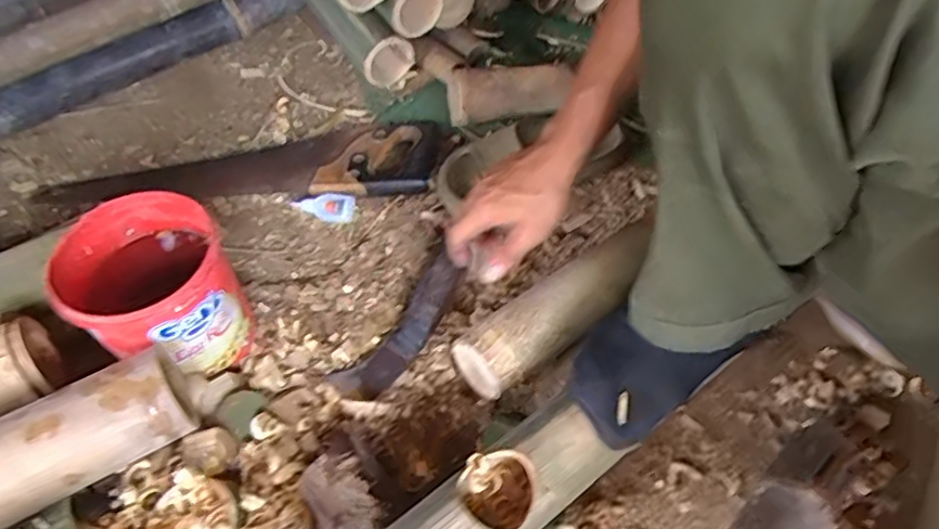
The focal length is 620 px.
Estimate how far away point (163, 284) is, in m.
0.546
